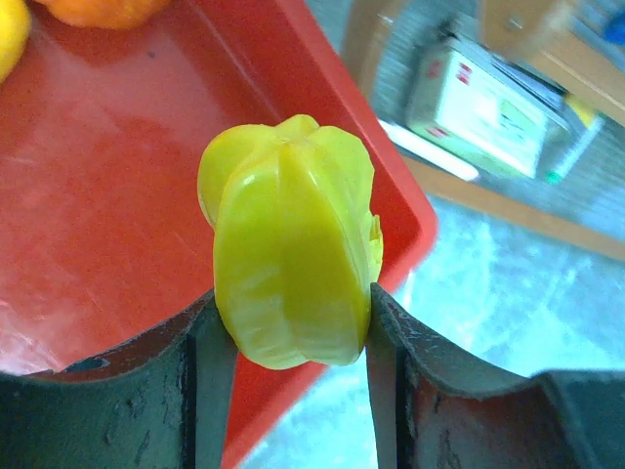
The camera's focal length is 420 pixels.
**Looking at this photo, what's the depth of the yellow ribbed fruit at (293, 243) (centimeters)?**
about 10.2 cm

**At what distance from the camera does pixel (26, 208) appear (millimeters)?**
about 226 mm

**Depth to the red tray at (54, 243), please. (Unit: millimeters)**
about 233 mm

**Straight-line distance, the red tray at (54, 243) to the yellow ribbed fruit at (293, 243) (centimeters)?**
about 19.1 cm

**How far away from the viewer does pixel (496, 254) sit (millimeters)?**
about 402 mm

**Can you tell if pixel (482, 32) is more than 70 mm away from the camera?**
yes

